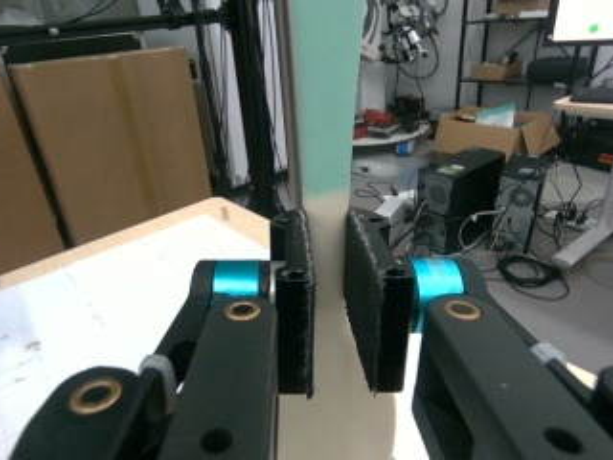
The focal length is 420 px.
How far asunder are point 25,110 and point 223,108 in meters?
0.83

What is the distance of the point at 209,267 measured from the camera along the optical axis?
8.9cm

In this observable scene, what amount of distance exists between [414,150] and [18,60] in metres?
2.39

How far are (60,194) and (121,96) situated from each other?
1.690ft

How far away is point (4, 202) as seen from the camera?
1.70m

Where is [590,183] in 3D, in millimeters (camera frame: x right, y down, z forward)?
(1540, -255, 2338)

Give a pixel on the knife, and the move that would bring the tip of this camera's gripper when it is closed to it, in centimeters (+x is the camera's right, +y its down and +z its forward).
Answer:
(324, 106), offset (0.2, -3.6, -1.8)

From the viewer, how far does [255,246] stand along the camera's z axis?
2.132 feet

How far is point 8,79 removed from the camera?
1.64 metres

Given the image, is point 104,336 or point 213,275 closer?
point 213,275

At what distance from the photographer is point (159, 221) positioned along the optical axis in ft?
2.63

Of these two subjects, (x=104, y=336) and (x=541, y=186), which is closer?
(x=104, y=336)

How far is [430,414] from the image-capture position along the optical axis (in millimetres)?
73

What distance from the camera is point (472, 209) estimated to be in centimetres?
176.6

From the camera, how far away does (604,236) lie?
1.72 metres

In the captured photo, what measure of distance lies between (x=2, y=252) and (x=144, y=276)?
5.188 feet

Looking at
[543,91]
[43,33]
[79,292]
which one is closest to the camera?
[79,292]

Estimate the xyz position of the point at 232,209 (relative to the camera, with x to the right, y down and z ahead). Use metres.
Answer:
(-0.148, -0.040, 0.825)
